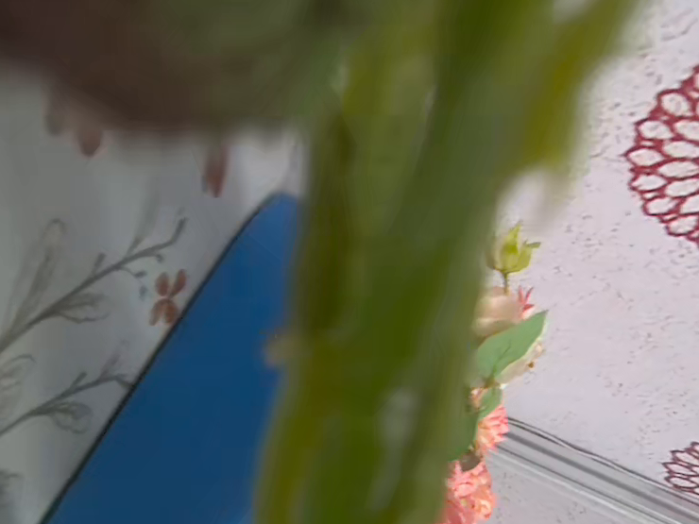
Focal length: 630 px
which farther the point at <683, 258> or the blue tape dispenser located at <130, 468>: the point at <683, 258>
the point at <119, 207> distance from the blue tape dispenser located at <130, 468>: 4 cm
distance from camera to the point at <125, 202>: 9 cm
the point at <687, 247> distance to camera: 53 cm
the point at <119, 207> depth estimate: 9 cm
camera-to-point at <135, 385> distance: 11 cm
the point at <619, 104>–the point at <135, 385> distance: 44 cm
estimated 3D distance, the point at <687, 247> to the point at <683, 258>: 1 cm
